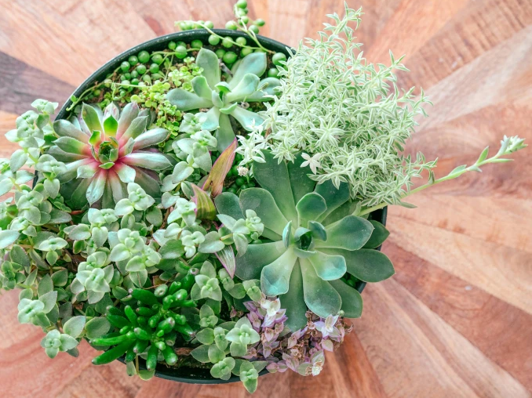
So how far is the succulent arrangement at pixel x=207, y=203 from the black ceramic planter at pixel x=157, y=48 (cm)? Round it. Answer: About 14 centimetres.
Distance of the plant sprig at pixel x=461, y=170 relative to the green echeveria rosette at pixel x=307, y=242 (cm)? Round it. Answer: Best guess: 11 centimetres.
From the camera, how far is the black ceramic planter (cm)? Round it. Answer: Roughly 52 centimetres from the viewpoint.
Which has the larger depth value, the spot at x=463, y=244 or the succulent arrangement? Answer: The spot at x=463, y=244 lies farther out.
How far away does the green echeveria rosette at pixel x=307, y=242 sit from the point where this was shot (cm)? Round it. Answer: Its depth is about 47 centimetres.
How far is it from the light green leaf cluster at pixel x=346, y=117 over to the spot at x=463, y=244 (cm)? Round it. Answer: My estimate is 18 centimetres.
